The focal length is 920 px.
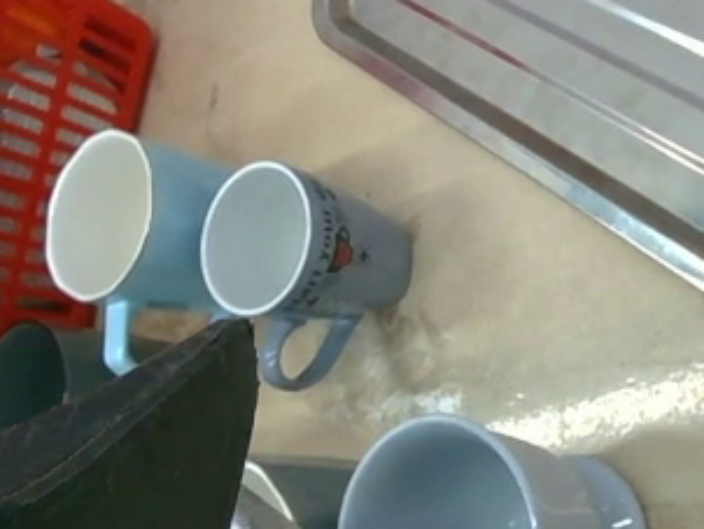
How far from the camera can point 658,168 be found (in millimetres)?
380

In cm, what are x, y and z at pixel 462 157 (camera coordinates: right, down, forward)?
(5.5, -5.3, 45.3)

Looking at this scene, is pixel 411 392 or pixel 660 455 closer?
pixel 660 455

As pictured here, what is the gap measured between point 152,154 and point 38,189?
175 mm

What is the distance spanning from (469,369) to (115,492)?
0.34m

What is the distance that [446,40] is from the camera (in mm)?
470

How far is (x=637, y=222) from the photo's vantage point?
1.237 feet

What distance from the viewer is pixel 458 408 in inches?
16.96

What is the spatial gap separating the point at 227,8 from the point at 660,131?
32.1 centimetres

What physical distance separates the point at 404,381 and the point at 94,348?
0.17 metres

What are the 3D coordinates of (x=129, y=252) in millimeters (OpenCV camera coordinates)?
(-110, -6, 481)

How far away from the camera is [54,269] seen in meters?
0.47

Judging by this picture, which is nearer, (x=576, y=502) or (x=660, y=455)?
(x=576, y=502)

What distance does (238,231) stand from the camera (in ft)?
1.45

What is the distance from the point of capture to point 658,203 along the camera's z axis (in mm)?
378

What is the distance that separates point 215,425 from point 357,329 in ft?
1.14

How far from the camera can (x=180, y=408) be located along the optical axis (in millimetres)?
119

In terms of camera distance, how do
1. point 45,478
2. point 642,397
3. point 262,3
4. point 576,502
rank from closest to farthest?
point 45,478, point 576,502, point 642,397, point 262,3

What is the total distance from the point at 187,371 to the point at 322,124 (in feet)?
1.35

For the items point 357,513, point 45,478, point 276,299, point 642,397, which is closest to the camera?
point 45,478

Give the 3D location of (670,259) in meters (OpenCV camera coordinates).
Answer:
(0.130, -0.002, 0.364)

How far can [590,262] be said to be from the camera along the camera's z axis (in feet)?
1.30

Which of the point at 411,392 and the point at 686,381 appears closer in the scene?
the point at 686,381
